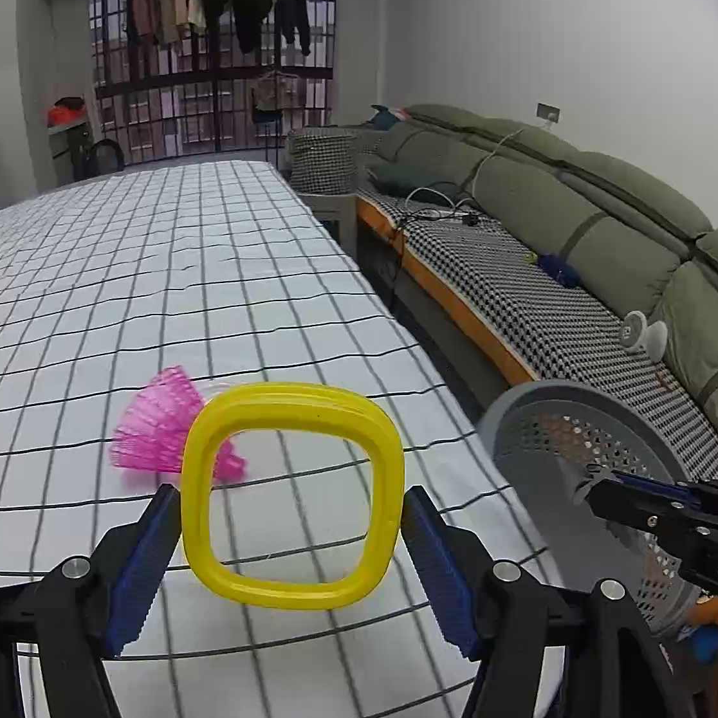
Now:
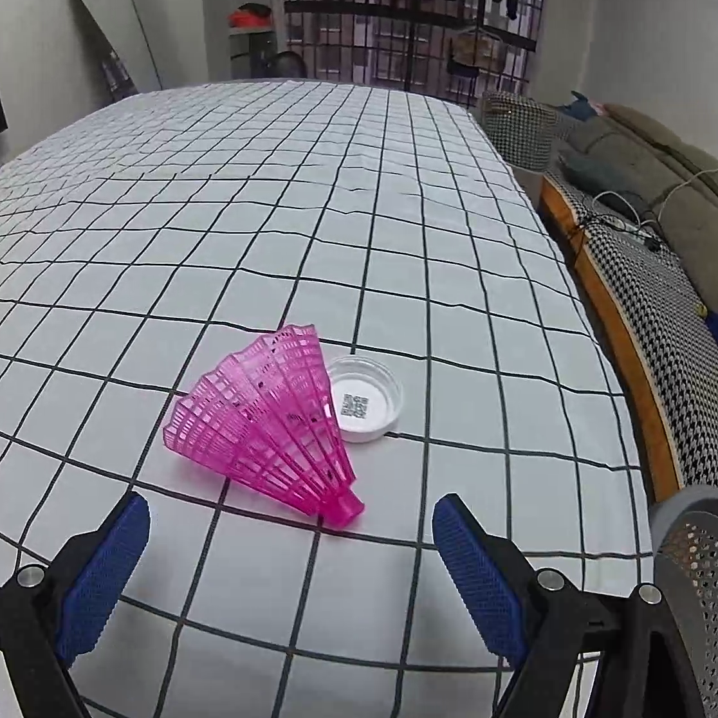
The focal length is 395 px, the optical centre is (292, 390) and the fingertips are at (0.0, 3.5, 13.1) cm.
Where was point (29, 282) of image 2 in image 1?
out of view
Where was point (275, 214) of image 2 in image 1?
[132, 304]
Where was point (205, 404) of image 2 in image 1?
[132, 426]
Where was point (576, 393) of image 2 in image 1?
[379, 356]
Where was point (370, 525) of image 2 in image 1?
[257, 475]
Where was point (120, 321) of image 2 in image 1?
[47, 408]
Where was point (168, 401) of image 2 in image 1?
[102, 446]
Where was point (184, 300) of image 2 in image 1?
[88, 382]
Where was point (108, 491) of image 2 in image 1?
[83, 516]
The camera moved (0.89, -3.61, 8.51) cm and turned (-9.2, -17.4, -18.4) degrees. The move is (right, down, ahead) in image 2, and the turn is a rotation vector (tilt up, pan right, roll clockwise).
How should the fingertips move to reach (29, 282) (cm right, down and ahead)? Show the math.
Match in image 1: out of view, so can't triangulate
Depth by eye ~ 24.0 cm
Right of the camera ~ -19.6 cm
Down from the camera ~ -8.0 cm
Offset = (right, down, depth) - fingertips = (-19.6, -8.0, 24.0) - (0.0, 3.5, 13.1) = (-19.6, -11.5, 10.9) cm
Between the fingers? no
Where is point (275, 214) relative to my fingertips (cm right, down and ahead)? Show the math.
Match in image 1: (132, 304)
Lens distortion: too large to triangulate
Depth by eye ~ 27.8 cm
Right of the camera ~ -1.3 cm
Down from the camera ~ -13.3 cm
Offset = (right, down, depth) - fingertips = (-1.3, -13.3, 27.8) - (0.0, 3.5, 13.1) = (-1.3, -16.8, 14.7) cm
Between the fingers? no
